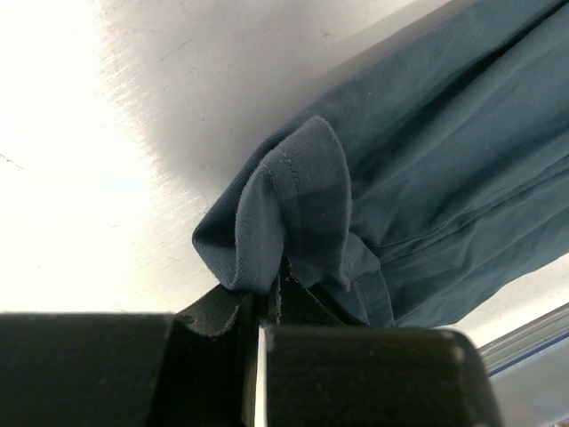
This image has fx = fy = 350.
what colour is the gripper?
black
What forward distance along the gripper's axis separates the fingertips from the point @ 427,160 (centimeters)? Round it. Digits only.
5
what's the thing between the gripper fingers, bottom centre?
a piece of folded fabric
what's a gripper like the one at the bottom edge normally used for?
It's used for grasping and holding objects.
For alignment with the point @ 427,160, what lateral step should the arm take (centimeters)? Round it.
8 to the right
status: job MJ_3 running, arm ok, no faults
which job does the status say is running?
The job running is MJ_3.
